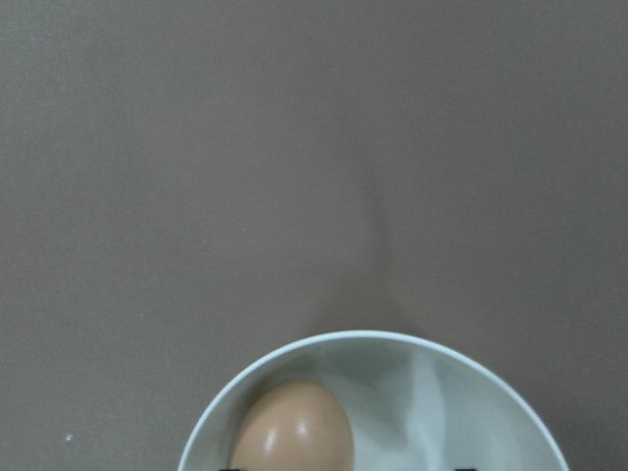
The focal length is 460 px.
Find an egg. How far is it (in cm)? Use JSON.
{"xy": [295, 429], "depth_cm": 15.1}
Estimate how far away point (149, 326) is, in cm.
19.0
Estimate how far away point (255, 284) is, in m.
0.183
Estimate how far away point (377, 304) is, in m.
0.177
